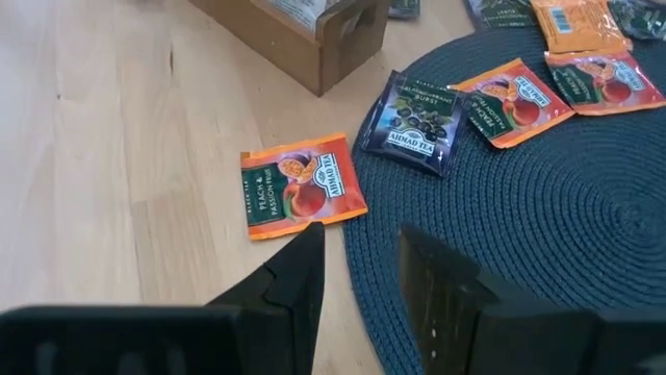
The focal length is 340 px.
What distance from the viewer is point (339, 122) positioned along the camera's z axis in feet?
0.84

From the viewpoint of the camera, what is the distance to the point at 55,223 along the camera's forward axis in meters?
0.22

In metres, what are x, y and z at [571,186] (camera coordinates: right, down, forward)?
(0.165, 0.002, 0.231)

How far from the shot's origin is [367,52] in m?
0.28

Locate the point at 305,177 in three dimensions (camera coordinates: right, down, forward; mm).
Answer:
(-18, -5, 227)

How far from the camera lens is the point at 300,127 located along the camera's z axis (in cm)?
25.4

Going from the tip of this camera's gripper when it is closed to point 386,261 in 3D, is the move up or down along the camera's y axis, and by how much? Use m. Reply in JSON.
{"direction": "down", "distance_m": 0.029}

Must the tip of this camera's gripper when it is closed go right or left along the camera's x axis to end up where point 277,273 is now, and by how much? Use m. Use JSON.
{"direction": "left", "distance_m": 0.022}

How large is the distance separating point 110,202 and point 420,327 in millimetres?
221

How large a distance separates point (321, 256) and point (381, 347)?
4.87 inches

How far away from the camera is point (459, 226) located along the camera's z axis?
8.56 inches

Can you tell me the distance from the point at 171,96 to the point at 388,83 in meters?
0.17

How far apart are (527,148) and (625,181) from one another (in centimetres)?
6.8

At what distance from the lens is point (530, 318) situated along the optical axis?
1.91 inches

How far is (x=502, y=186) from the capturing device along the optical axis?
0.23 m

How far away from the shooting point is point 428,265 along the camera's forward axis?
8.2 cm

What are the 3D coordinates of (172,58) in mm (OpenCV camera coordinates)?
(-136, -107, 286)

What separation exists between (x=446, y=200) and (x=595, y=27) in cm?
22.9

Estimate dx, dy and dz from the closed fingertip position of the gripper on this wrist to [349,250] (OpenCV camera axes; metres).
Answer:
(0.000, 0.022, 0.100)

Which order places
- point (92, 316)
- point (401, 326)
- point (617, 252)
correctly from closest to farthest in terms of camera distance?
point (92, 316) < point (401, 326) < point (617, 252)

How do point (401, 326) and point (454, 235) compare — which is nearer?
point (401, 326)

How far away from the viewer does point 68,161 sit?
9.41 inches

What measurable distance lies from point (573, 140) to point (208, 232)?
26.9 cm

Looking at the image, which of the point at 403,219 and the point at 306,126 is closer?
the point at 403,219

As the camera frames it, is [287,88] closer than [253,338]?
No

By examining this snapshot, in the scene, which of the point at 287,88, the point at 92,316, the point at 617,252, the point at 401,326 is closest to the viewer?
the point at 92,316

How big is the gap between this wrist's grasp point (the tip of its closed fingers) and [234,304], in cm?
5.8
